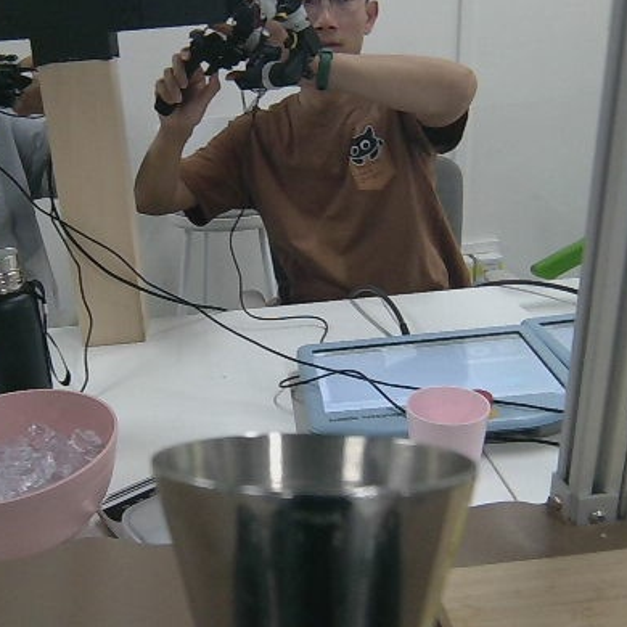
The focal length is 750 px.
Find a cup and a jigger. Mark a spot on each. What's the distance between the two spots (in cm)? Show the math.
Cup: pixel (449, 417), depth ≈ 72.2 cm
Jigger: pixel (317, 540), depth ≈ 17.8 cm
Offset in the image plane ≈ 19.0 cm
Depth offset = 72.2 - 17.8 = 54.4 cm
Straight-line distance = sqrt(offset in the image plane^2 + depth offset^2) = sqrt(19.0^2 + 54.4^2) = 57.6 cm
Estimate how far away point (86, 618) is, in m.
0.451
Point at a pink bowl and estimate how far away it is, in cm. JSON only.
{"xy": [28, 524], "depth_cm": 59.5}
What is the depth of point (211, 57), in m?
1.032
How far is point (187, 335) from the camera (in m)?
1.113
